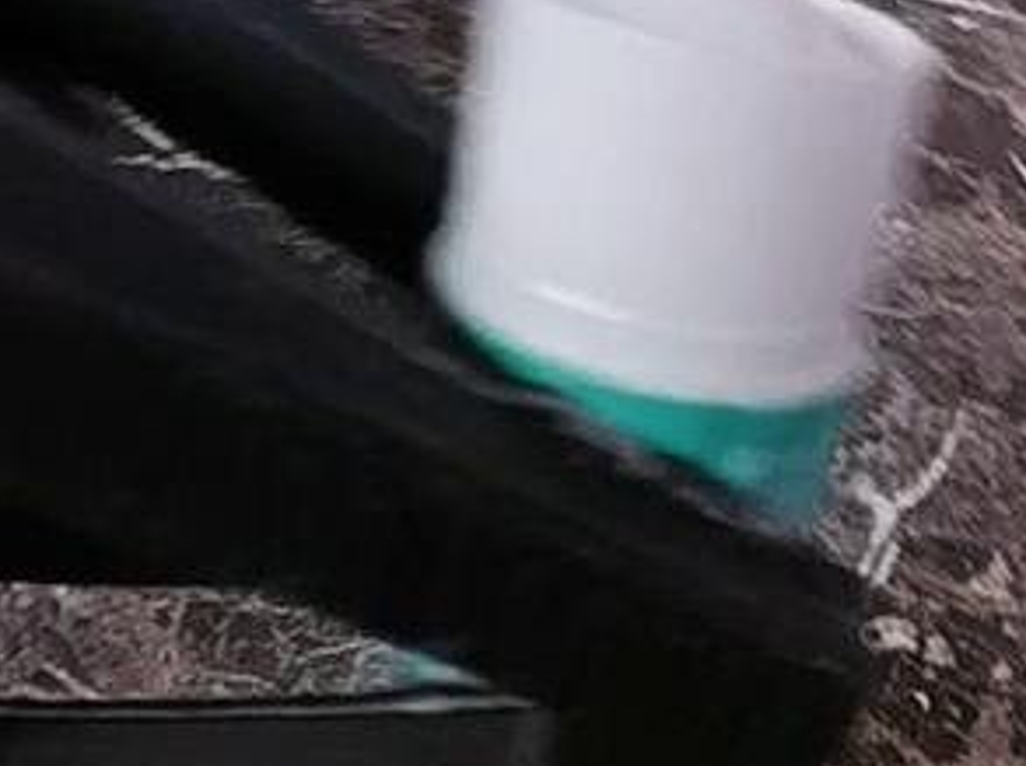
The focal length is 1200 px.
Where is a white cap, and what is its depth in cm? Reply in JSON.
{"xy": [688, 124], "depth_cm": 5.1}
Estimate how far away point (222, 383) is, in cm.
4.5
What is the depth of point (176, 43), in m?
0.074
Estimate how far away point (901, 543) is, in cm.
34.8
